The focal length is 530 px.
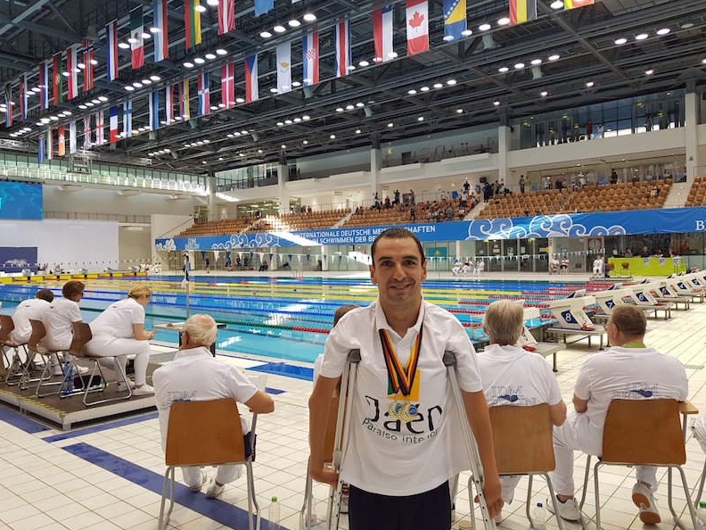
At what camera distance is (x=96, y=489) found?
3665 mm

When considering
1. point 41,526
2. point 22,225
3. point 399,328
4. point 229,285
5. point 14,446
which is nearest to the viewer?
point 399,328

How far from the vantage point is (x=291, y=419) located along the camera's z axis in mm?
5272

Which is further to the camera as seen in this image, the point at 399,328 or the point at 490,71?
the point at 490,71

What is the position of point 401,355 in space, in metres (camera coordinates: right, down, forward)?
(0.16, 0.29, 1.71)

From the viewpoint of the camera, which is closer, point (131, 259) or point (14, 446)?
point (14, 446)

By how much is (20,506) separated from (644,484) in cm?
390

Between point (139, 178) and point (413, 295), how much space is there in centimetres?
4273

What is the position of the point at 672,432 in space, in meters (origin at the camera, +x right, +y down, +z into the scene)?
(1.62, 0.85, 2.67)

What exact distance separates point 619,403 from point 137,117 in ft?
96.9

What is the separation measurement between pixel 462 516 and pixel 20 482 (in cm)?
313

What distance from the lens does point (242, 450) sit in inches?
114

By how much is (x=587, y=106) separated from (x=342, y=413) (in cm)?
2881

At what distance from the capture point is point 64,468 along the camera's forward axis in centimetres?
405

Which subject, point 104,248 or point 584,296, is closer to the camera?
point 584,296

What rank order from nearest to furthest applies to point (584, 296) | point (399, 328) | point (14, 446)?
point (399, 328) → point (14, 446) → point (584, 296)

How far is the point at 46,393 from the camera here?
5834mm

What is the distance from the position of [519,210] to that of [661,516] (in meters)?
22.5

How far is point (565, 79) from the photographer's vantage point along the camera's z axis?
23.1 meters

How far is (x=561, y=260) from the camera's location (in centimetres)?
2350

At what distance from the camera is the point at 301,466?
4.06 meters

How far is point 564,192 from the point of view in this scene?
24.7 metres

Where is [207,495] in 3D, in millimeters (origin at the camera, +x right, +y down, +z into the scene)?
(-984, 1557, 3555)
